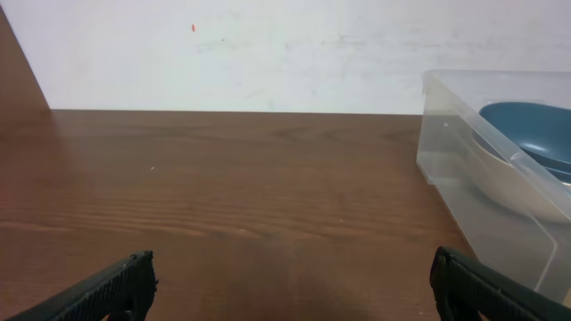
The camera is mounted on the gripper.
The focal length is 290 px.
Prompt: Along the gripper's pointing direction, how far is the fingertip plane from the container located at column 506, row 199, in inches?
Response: Close to 5.3 inches.

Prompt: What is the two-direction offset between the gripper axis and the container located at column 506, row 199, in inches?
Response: Move the gripper 7.4 inches to the right and 2.5 inches down.

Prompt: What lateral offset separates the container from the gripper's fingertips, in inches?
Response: I'd say 7.4 inches to the right.

